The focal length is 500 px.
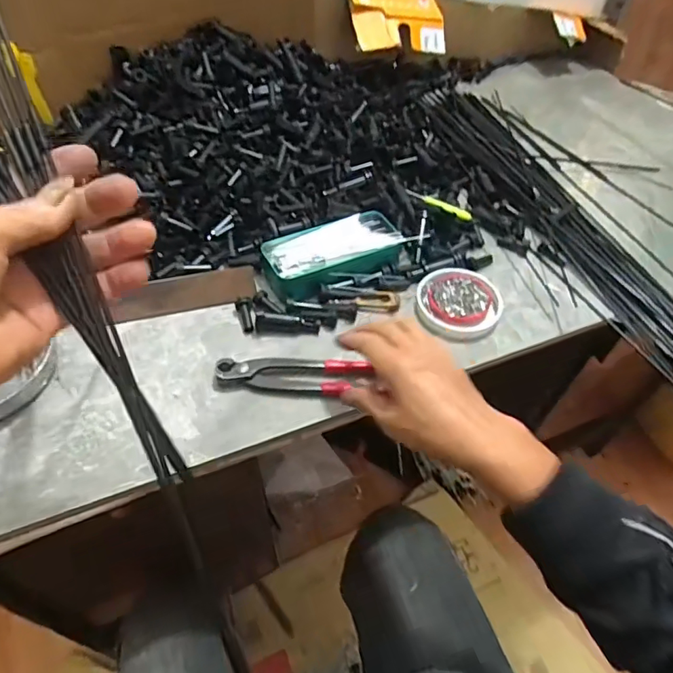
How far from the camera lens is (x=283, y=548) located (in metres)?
1.18

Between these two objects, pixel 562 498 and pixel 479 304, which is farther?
pixel 479 304

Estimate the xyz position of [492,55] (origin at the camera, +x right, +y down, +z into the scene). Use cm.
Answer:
(31.1, -56.0, 100.1)

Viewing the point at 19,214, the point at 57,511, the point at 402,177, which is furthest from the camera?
the point at 402,177

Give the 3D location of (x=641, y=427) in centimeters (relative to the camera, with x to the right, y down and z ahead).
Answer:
(83.8, 25.1, 138.3)

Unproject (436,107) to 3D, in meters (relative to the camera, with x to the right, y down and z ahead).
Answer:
(0.163, -0.372, 0.817)

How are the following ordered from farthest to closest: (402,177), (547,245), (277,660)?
(277,660) → (402,177) → (547,245)

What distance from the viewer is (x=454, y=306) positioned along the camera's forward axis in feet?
1.77

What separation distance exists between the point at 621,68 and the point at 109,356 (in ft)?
8.35

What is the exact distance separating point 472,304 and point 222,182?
340mm

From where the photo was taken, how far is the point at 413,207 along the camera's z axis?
644 mm

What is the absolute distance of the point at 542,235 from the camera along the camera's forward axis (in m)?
0.63

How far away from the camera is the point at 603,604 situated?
0.31 metres

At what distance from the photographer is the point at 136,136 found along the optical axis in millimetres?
657

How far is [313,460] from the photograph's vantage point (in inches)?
49.19

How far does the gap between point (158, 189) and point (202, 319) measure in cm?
17.8

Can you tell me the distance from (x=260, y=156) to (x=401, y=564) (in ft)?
1.73

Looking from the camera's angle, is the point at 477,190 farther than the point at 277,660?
No

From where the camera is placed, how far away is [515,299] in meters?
0.57

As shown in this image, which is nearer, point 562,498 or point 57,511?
point 562,498

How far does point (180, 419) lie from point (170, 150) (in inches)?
14.23

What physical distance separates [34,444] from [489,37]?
102.5cm

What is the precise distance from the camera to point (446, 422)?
353 mm
